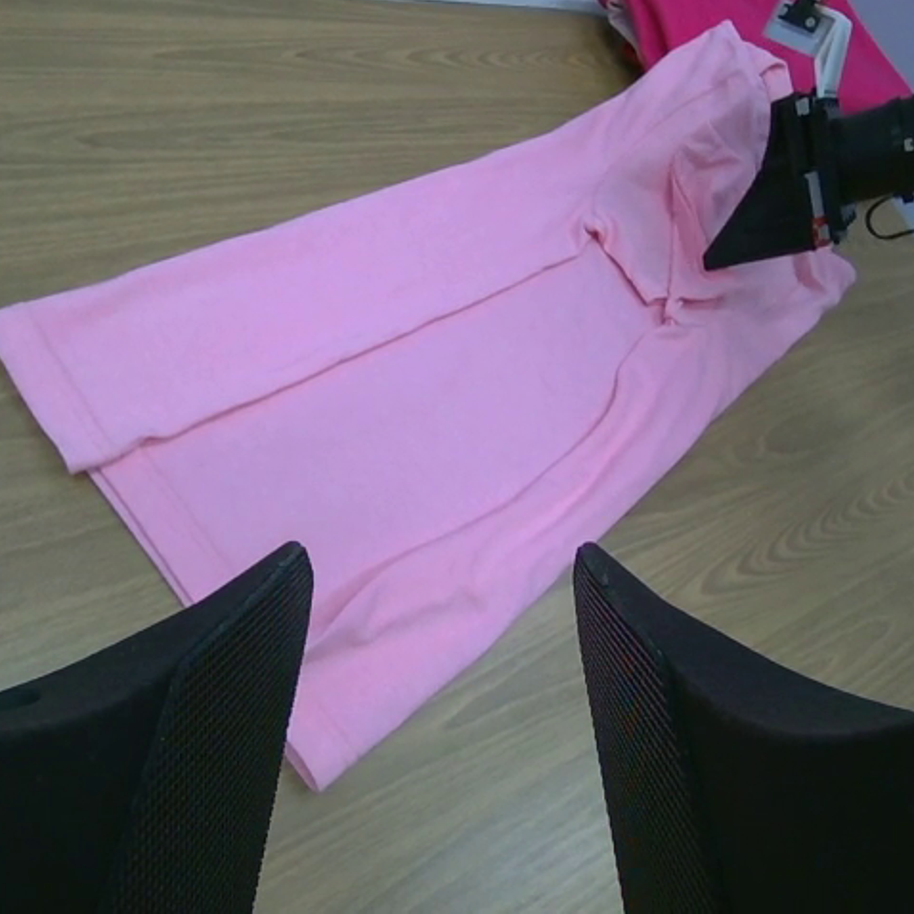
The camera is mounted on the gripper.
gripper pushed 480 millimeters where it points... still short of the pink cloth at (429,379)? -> No
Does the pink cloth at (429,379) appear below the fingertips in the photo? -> No.
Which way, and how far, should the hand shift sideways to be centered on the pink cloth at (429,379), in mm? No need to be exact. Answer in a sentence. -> It's 18 millimeters left.
